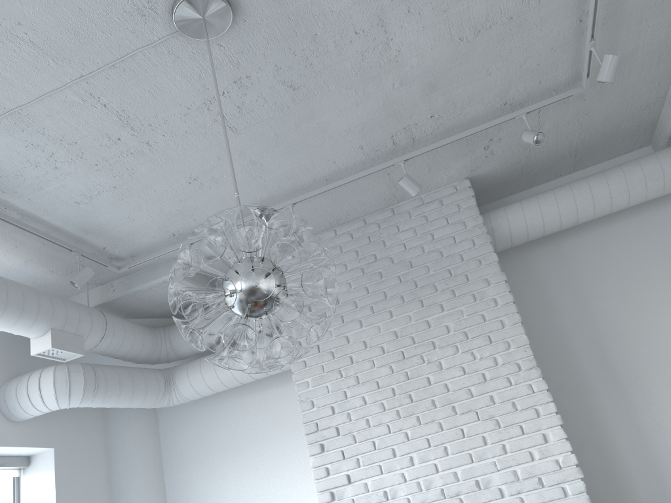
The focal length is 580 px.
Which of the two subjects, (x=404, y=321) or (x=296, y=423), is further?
(x=296, y=423)

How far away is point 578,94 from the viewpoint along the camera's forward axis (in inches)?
138

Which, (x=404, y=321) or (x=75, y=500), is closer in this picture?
(x=404, y=321)

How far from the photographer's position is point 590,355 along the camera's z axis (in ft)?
13.7

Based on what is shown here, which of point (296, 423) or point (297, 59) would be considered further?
point (296, 423)

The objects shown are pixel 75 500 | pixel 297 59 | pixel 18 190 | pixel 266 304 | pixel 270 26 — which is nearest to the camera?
pixel 266 304

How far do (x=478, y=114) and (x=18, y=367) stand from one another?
3712 mm

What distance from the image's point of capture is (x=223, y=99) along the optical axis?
294cm

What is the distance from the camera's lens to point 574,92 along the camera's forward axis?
3.49 metres

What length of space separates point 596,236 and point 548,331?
2.70ft

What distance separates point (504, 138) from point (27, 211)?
304cm

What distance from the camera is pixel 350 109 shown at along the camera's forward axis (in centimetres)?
326

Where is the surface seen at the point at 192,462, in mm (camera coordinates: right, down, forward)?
(-1203, 1778, 4906)

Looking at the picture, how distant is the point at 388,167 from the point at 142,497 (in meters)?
3.33

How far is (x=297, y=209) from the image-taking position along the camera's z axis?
415 cm

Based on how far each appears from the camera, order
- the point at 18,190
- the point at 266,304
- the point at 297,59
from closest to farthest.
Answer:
1. the point at 266,304
2. the point at 297,59
3. the point at 18,190

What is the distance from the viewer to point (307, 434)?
4.07m

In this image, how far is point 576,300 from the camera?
4335mm

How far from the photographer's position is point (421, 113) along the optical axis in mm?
3453

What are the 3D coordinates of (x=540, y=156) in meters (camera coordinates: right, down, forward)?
(1.52, -0.70, 4.29)

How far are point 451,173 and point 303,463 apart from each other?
2.53 m

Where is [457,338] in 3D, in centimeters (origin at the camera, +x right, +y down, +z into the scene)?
(82, 59, 394)

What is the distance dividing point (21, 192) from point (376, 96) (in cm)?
205
